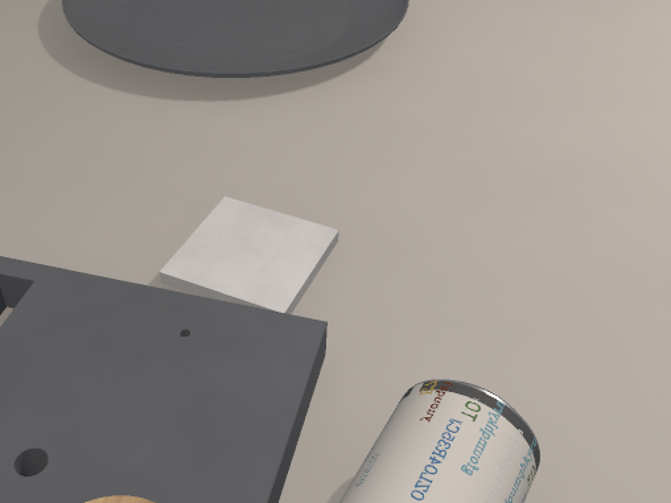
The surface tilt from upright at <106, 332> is 90 deg.
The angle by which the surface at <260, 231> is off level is 0 deg.
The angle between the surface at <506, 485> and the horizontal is 50 deg.
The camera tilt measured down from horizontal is 41 deg.
